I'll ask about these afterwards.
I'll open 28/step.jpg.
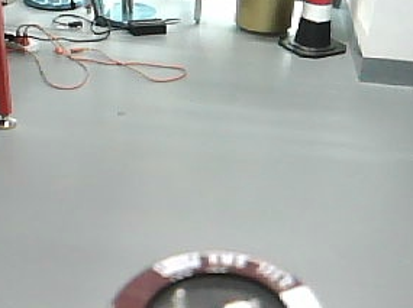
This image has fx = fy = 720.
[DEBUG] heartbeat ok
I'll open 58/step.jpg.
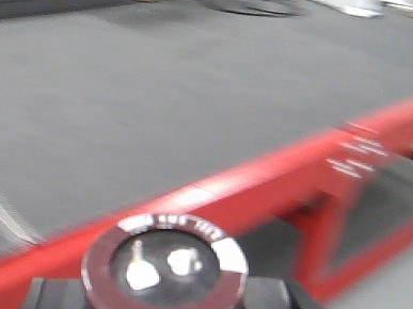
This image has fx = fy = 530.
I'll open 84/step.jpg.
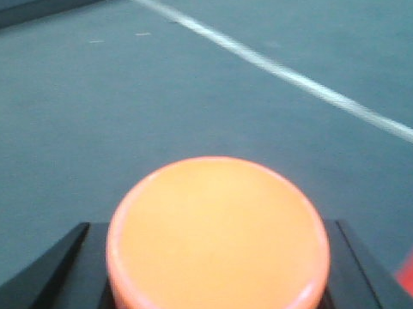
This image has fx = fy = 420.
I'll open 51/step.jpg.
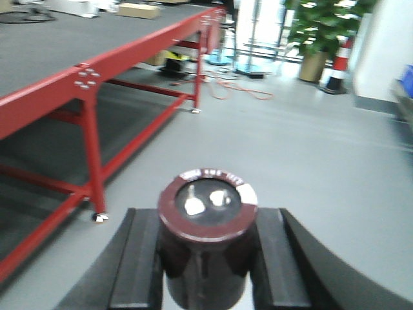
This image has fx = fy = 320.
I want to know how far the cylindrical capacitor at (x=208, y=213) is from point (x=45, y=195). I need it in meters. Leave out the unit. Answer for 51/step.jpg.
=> 1.67
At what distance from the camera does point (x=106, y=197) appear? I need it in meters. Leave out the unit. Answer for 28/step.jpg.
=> 2.15
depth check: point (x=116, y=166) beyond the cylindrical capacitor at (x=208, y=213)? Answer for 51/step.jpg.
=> yes
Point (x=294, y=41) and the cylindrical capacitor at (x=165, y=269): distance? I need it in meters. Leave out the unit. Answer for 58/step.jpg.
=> 1.30
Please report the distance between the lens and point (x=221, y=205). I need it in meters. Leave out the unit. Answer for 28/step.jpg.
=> 2.14
